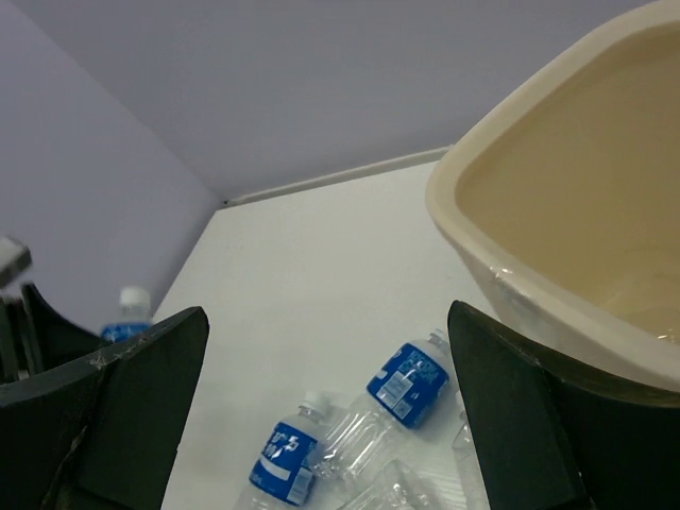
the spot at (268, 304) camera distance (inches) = 27
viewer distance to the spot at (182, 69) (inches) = 30
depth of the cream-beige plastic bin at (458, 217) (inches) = 9
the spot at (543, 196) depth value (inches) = 11
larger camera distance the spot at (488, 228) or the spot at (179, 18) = spot at (179, 18)
